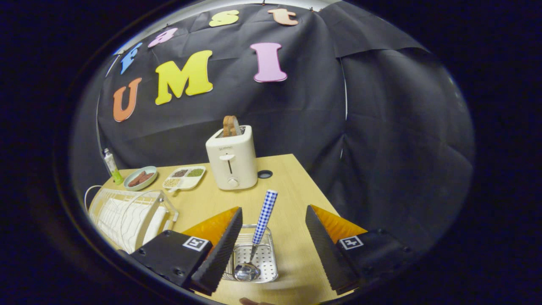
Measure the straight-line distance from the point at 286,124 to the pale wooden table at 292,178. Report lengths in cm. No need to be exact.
35

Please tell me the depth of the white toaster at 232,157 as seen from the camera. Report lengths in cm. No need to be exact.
32

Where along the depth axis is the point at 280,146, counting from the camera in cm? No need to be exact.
70

